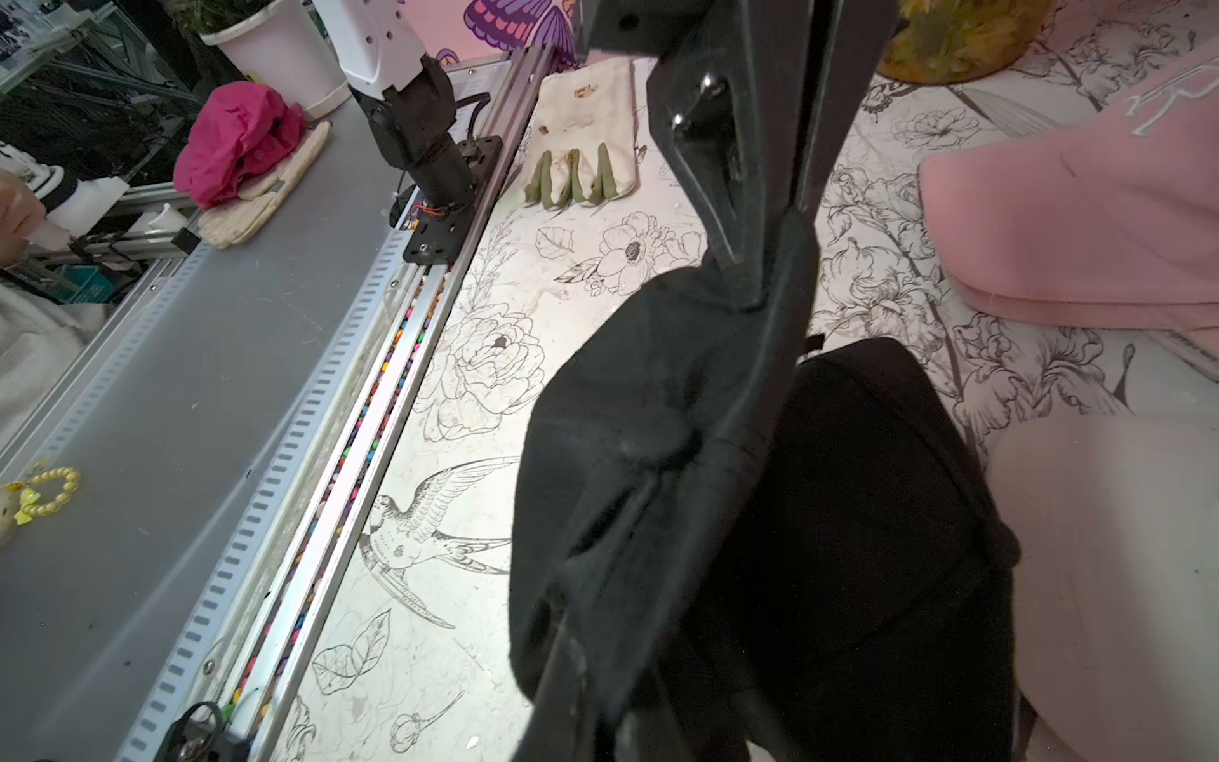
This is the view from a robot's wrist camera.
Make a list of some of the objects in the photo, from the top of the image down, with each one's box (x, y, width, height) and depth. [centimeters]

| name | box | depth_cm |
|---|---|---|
| glass jar | [878, 0, 178, 84] | 38.9 |
| white glove | [523, 58, 114, 151] | 50.3 |
| white glove | [197, 120, 134, 129] | 63.3 |

